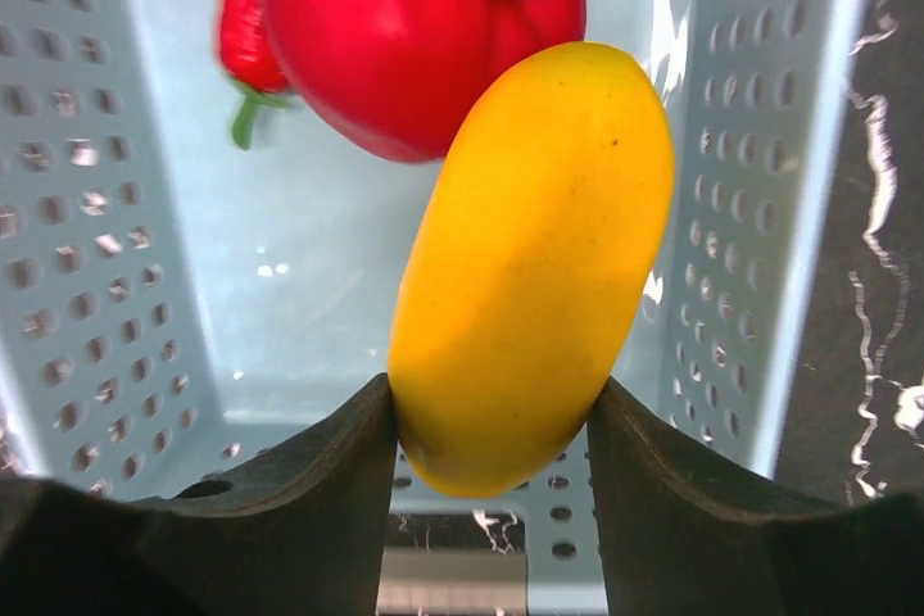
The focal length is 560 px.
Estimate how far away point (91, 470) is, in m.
0.172
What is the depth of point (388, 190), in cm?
20.5
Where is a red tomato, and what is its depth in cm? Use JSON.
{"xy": [399, 63], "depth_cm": 12.5}
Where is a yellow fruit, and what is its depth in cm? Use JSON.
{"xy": [534, 257], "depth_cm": 10.1}
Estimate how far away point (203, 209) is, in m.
0.211
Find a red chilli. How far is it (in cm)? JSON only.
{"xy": [241, 44], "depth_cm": 16.5}
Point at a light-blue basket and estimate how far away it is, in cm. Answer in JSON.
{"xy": [136, 257], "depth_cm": 19.1}
